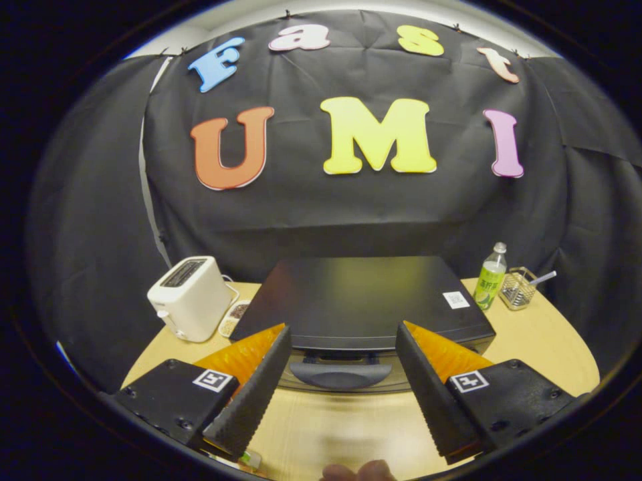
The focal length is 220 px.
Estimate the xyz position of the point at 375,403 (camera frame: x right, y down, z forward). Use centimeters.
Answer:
(7.7, 30.8, 24.4)

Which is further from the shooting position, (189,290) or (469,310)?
(189,290)

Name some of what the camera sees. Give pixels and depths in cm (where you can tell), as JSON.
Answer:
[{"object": "green-labelled bottle", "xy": [491, 277], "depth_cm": 35.4}, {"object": "oven", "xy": [358, 300], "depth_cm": 26.4}, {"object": "door handle", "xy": [339, 375], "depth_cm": 17.5}, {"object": "square code sticker", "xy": [455, 298], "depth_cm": 23.3}, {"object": "wire basket", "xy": [517, 288]}, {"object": "white toaster", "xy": [189, 296], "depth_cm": 37.8}]

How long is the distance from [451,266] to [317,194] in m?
0.52

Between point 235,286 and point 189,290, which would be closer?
point 189,290

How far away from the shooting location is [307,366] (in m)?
0.19

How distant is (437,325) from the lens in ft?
0.65

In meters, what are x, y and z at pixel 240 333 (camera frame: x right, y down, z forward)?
(-0.099, 0.124, 0.220)

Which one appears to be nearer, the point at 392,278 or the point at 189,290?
the point at 392,278

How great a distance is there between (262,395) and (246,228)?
642mm

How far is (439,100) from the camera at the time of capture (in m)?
0.48

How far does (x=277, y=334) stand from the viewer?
130mm

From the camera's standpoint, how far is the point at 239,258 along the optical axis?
2.306ft

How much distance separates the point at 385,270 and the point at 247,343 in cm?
26.6

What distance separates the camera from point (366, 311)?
0.794 feet

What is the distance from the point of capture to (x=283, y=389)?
28.6 centimetres

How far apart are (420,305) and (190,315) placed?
1.436 feet

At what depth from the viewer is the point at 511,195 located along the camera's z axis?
0.53 meters
